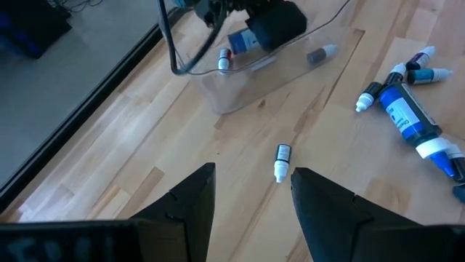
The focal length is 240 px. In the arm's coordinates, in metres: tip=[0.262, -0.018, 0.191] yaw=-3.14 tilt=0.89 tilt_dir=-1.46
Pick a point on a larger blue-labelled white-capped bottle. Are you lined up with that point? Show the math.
Larger blue-labelled white-capped bottle: at (420, 130)
Going straight down, the gripper lands at: (265, 233)
Error right in the picture: about 0.182 m
Error up in the picture: about 0.097 m
Picture right, in the arm's axes = (cos(yaw), sin(yaw)) = (cos(-3.14), sin(-3.14)) = (-1.000, -0.002)
Picture up, in the arm's axes = (-sin(yaw), cos(yaw)) = (0.002, -1.000)
Move = error right * picture right + error up * picture up = 0.182 * (-1.000, -0.002) + 0.097 * (0.002, -1.000) = (-0.182, -0.097) m
New position = tip + move = (0.262, -0.018) + (-0.182, -0.097) = (0.080, -0.115) m
Distance to move = sqrt((-0.182)^2 + (-0.097)^2) = 0.206 m
Lined up (within 0.02 m)? 0.206 >= 0.02, so no
